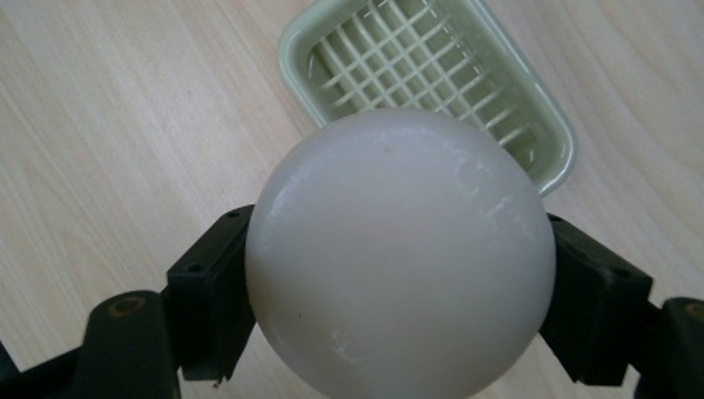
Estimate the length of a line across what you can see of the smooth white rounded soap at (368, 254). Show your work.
Actual size ≈ 6.4 cm
Opposite edges: (246, 254), (553, 254)
Size in pixels = 553 − 246 = 307 px
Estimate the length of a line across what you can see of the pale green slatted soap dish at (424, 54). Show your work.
Actual size ≈ 11.8 cm
Opposite edges: (288, 28), (562, 113)
Size in pixels = √((562 − 288)² + (113 − 28)²) = 287 px
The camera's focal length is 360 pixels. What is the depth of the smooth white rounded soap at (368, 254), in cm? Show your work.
Distance from the camera = focal length × actual size / size in pixels = 360 × 6.4 / 307 = 7.5 cm
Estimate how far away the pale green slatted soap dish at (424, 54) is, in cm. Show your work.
Distance from the camera = focal length × actual size / size in pixels = 360 × 11.8 / 287 = 14.8 cm
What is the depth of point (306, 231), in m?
0.071
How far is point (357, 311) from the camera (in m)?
0.071
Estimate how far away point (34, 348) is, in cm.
20.5
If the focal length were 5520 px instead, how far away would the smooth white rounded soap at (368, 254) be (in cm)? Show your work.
Distance from the camera = focal length × actual size / size in pixels = 5520 × 6.4 / 307 = 115.1 cm
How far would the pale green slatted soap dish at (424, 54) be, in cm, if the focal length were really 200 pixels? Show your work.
Distance from the camera = focal length × actual size / size in pixels = 200 × 11.8 / 287 = 8.2 cm
